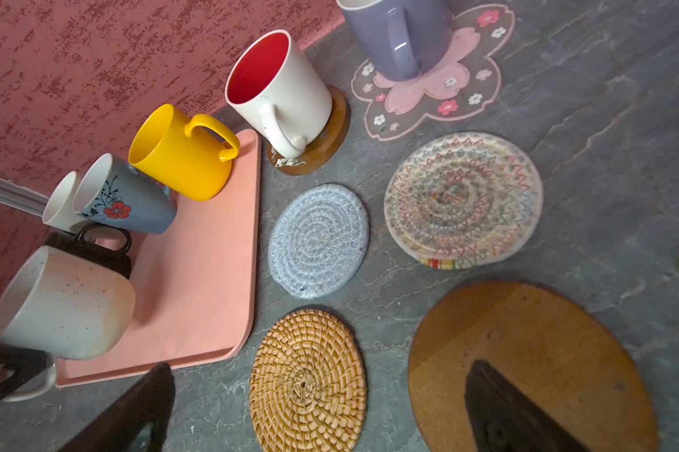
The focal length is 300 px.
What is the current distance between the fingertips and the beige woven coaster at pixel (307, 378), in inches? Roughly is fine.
Estimated at 6 in.
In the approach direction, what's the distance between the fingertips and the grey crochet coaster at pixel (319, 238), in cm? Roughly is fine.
Looks like 17 cm.
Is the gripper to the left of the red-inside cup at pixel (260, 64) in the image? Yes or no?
No
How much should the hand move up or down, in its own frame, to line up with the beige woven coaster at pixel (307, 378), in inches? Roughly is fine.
Go 5 in down.
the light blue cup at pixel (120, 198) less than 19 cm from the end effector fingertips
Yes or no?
No
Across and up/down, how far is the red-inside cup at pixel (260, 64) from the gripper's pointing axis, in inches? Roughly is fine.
The alignment correction needed for the red-inside cup at pixel (260, 64) in the gripper's frame is 2 in left and 3 in up.
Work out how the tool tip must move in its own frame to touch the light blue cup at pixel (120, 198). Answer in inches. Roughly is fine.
It's 9 in left, 3 in down and 11 in forward.
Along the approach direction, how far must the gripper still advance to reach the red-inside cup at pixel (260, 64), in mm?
Roughly 290 mm ahead of the tips.
